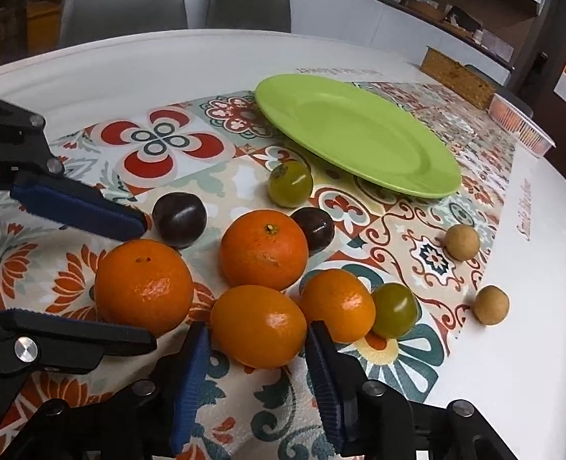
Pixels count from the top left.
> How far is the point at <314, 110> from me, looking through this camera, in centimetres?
30.5 centimetres
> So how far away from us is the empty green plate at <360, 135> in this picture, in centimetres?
29.4 centimetres
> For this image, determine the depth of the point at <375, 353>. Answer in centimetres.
14.1 centimetres
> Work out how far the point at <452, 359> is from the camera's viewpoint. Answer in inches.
5.9 inches
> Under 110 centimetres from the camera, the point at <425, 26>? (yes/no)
No
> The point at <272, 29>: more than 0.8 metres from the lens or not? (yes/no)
Yes
